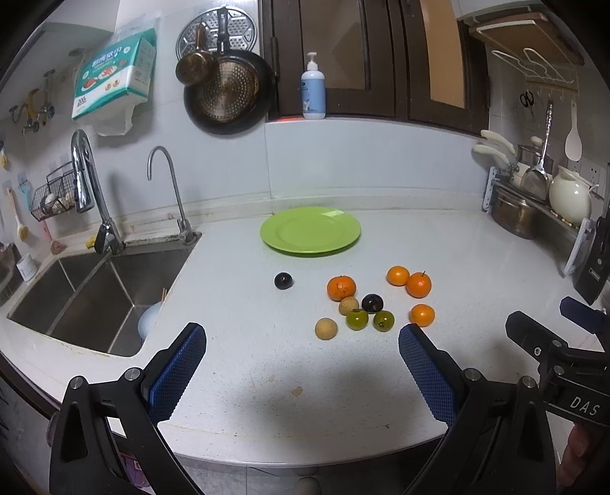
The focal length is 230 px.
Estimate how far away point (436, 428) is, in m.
0.164
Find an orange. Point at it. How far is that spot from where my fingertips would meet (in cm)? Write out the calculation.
Where the fingertips would meet: at (301, 319), depth ≈ 13.1 cm
Orange: at (339, 288), depth ≈ 31.7 cm
Forward = object depth - fingertip depth = 31.7 - 13.1 = 18.6 cm
Right of the fingertips ≈ 5.2 cm
Down from the fingertips ≈ 0.6 cm
Distance = sqrt(forward^2 + right^2 + down^2) = sqrt(18.6^2 + 5.2^2 + 0.6^2) = 19.3 cm
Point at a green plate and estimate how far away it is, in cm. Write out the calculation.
Position in the image: (308, 229)
Opposite edges: (260, 230), (360, 230)
Size in the image = 360 - 260 = 100 px
Real size ≈ 21.7 cm
Depth = focal length * real size / size in the image = 230 * 21.7 / 100 = 49.9 cm
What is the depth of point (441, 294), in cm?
33.2
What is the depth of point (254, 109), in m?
0.449
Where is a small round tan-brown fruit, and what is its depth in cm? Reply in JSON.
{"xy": [325, 327], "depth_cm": 27.4}
